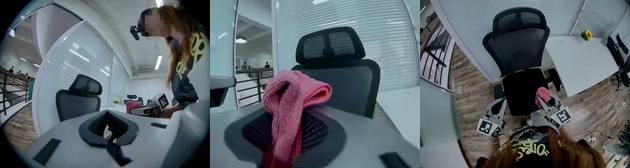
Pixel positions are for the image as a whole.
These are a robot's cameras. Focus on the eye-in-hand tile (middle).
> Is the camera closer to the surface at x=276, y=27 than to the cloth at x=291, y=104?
Nope.
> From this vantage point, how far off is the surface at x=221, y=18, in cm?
60.8
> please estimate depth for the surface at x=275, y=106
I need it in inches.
3.2
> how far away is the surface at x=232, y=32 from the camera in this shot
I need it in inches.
33.9
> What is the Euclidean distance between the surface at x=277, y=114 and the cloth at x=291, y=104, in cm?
1.7
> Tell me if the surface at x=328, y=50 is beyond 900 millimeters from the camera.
Nope.
